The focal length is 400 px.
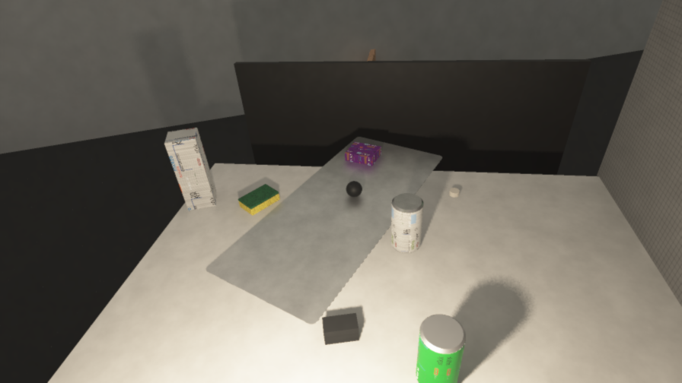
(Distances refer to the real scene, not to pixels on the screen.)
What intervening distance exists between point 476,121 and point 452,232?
581mm

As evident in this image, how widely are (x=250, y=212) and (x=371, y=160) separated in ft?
1.241

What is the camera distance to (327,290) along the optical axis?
32.00 inches

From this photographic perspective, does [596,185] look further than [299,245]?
Yes

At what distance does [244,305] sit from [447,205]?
543mm

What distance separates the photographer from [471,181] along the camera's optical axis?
1093 millimetres

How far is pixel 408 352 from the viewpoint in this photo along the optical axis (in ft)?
2.279

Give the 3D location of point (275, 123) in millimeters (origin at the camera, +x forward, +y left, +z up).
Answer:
(1490, 241, 252)

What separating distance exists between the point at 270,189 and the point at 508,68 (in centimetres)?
81.8

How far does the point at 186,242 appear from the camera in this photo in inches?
37.75

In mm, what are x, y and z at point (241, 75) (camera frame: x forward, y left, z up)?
(1399, 345, 403)

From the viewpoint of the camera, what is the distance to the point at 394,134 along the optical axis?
1441 mm

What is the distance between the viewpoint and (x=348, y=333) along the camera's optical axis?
702 mm

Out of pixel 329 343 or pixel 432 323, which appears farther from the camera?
pixel 329 343

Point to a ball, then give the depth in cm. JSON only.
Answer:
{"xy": [354, 188], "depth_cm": 103.4}

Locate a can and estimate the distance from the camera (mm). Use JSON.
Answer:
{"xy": [440, 349], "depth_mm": 563}

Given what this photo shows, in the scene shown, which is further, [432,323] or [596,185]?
[596,185]

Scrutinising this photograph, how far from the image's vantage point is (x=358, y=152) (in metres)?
1.195

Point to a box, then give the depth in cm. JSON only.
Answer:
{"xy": [363, 153], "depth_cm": 118.6}

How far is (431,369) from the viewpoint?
0.595 meters
